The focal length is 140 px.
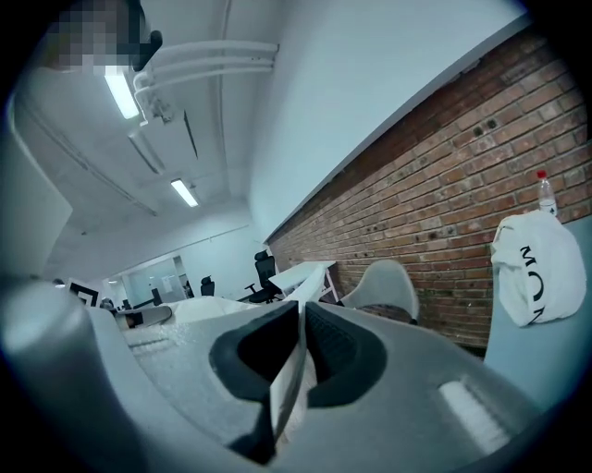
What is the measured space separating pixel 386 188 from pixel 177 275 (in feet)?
16.389

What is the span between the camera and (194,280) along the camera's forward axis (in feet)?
11.293

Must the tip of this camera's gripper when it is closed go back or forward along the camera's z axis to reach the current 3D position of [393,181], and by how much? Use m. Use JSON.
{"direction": "forward", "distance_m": 0.564}

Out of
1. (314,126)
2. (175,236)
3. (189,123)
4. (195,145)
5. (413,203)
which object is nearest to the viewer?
(413,203)

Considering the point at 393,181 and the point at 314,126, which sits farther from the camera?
the point at 314,126

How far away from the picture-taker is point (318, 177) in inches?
41.51

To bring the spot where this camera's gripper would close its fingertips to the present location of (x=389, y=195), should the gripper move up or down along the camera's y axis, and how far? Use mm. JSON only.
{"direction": "up", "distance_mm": 283}

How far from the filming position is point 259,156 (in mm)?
2037

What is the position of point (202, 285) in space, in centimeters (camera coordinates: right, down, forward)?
(-205.5, 111.4, 257.9)

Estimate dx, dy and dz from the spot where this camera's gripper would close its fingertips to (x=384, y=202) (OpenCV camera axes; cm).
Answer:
(54.0, -24.7, 66.3)

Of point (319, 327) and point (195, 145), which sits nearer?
point (319, 327)

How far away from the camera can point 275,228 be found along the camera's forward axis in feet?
8.443

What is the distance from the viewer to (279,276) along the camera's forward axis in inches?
69.57

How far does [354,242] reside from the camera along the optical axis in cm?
110.6

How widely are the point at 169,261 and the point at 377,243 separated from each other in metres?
4.967

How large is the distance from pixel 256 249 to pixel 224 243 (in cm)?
99.7

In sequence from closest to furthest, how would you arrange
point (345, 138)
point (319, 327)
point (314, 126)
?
point (319, 327), point (345, 138), point (314, 126)

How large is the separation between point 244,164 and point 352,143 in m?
2.922

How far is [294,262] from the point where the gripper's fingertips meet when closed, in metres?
2.543

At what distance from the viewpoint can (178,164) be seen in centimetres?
194.0

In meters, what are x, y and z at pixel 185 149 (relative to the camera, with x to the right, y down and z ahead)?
(-1.853, -1.412, 1.734)

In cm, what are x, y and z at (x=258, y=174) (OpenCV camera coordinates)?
(-70.0, -108.4, 235.2)

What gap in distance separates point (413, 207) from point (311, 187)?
0.807m

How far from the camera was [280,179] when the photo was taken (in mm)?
1676

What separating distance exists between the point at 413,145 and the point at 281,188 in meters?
1.470

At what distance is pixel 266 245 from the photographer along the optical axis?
4316 millimetres

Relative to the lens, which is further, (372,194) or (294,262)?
(294,262)
